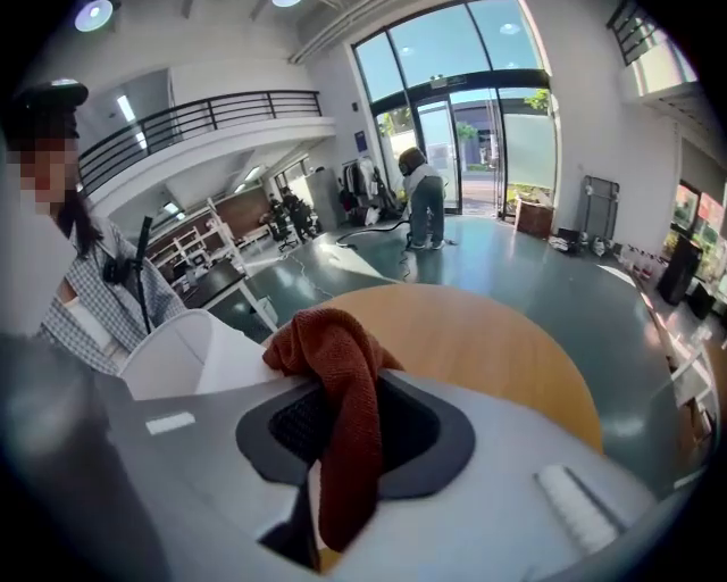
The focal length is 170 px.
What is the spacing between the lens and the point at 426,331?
46.1cm

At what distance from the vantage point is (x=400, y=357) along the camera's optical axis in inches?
16.42

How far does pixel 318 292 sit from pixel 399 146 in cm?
339.8

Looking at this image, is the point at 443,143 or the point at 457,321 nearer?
the point at 457,321

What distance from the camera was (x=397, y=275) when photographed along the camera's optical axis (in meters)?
1.993

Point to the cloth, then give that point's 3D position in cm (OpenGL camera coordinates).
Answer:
(340,365), at (-1.0, -4.1, -8.3)

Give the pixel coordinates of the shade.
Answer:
(187,348)

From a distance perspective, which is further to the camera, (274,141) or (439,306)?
(274,141)

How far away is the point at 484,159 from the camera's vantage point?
2152mm

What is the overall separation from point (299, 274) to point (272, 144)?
3.110m

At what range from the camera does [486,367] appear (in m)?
0.325

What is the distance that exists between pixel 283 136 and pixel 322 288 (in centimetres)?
344.4

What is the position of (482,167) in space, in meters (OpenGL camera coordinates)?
(2.118, 2.061, -2.258)

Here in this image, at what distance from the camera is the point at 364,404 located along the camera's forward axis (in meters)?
0.077

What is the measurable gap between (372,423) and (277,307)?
7.495ft

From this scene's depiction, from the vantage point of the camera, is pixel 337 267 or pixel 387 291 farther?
pixel 337 267

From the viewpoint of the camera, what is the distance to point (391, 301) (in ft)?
1.975

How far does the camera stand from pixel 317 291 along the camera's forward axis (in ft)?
7.053

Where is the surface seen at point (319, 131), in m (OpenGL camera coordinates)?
(-0.942, 3.582, -3.114)
